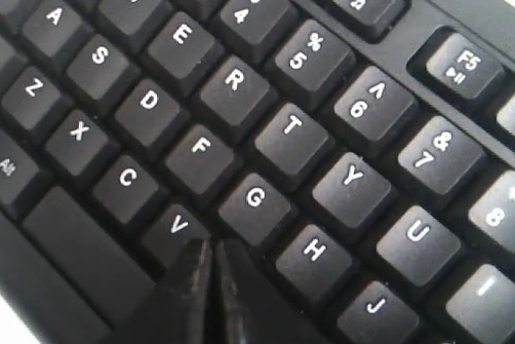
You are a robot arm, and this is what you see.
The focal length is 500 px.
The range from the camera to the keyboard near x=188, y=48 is 5.3 inches.
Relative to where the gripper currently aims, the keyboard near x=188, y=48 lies 0.2 inches left and 2.1 inches up.
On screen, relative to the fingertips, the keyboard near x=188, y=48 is higher.
